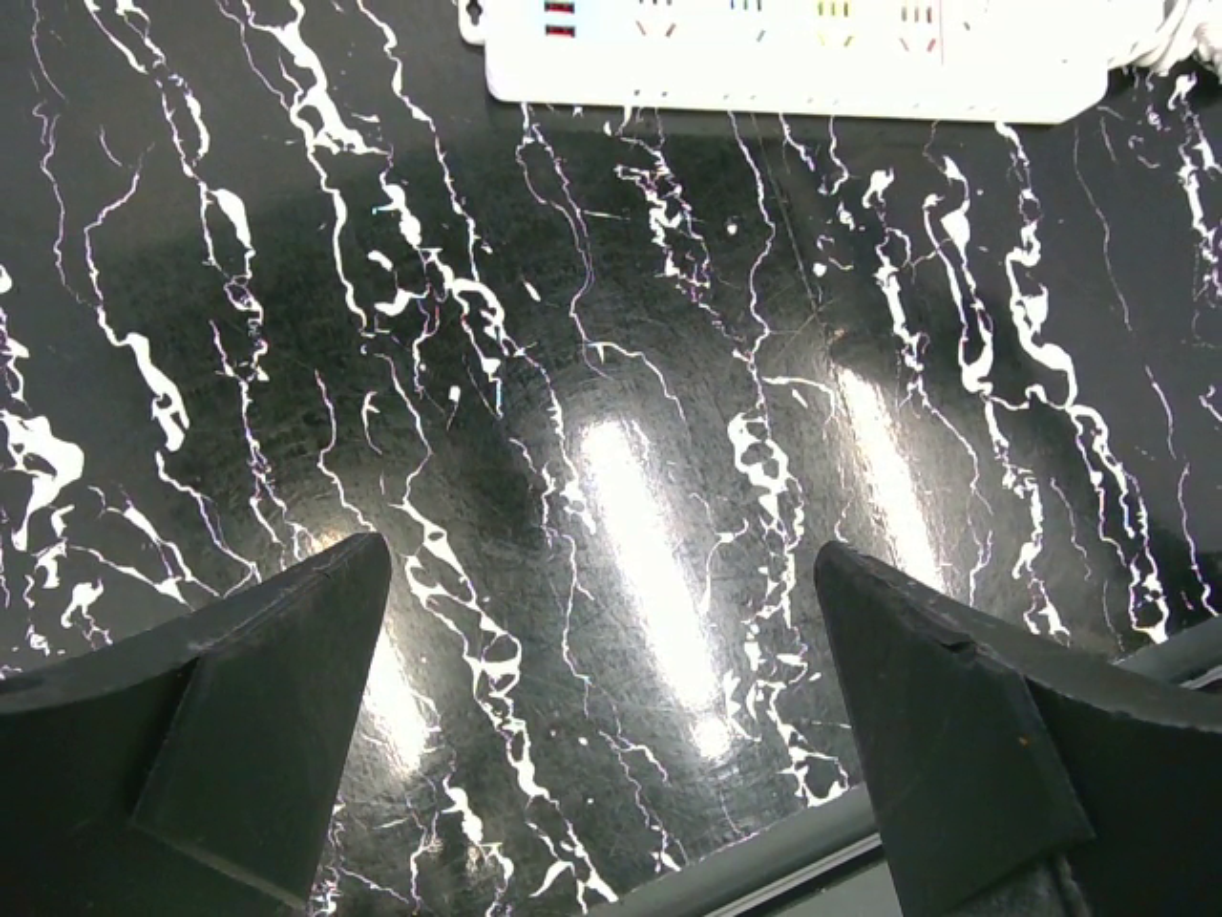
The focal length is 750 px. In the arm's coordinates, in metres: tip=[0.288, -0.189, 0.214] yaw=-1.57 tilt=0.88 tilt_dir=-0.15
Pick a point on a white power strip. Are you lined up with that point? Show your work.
White power strip: at (1020, 62)
Spot straight below the gripper: (529, 507)
Offset right in the picture ≈ 0.228 m
Offset up in the picture ≈ 0.214 m
Picture right, in the arm's axes = (cos(yaw), sin(yaw)) = (cos(-1.57), sin(-1.57)) = (0.001, -1.000)
Picture up, in the arm's axes = (-sin(yaw), cos(yaw)) = (1.000, 0.001)
Move = offset right × picture right + offset up × picture up = 0.228 × (0.001, -1.000) + 0.214 × (1.000, 0.001) = (0.214, -0.228) m
Target = tip + move = (0.288, -0.189) + (0.214, -0.228) = (0.502, -0.417) m
Distance to move = √(0.214² + (-0.228)²) = 0.313 m
Lined up (within 0.02 m)? 0.313 ≥ 0.02, so no
